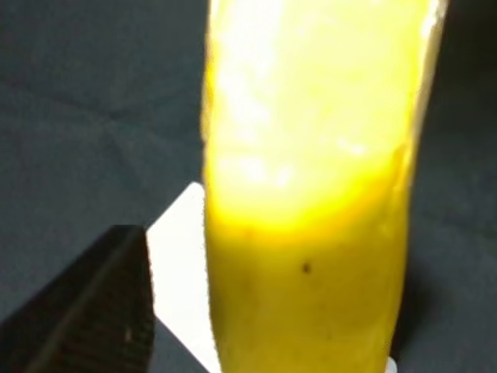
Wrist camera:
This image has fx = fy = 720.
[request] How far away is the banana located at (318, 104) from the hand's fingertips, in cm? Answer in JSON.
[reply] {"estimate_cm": 4.3}
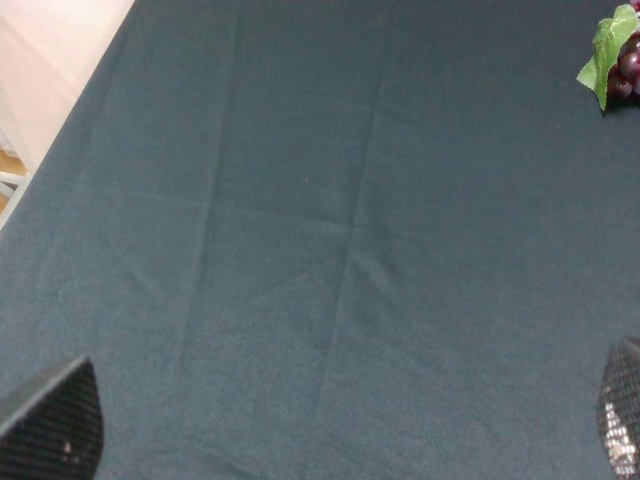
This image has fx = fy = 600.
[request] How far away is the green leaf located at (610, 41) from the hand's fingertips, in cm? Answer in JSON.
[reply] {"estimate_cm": 43.8}
